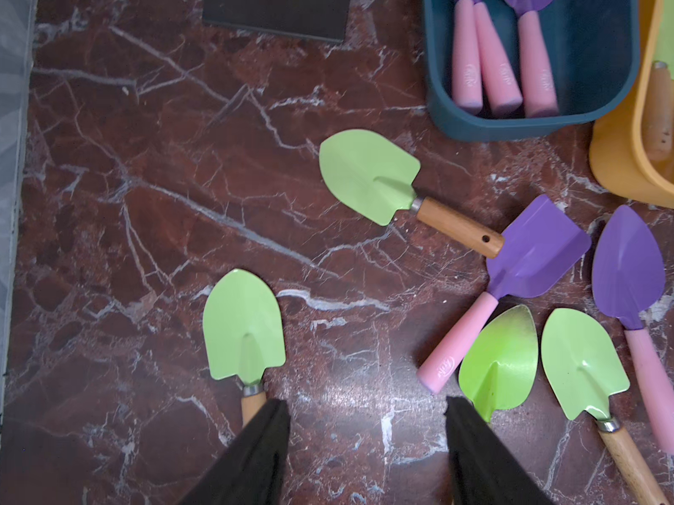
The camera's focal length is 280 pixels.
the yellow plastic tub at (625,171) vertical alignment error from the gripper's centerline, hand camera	up: 36 mm
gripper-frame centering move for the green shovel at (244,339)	left: 119 mm / down: 110 mm
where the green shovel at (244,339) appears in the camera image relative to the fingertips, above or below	above
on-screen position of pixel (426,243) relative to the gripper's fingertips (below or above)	above
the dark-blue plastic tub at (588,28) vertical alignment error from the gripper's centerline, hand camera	up: 142 mm
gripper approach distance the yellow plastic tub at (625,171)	185 mm
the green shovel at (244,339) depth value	280 mm
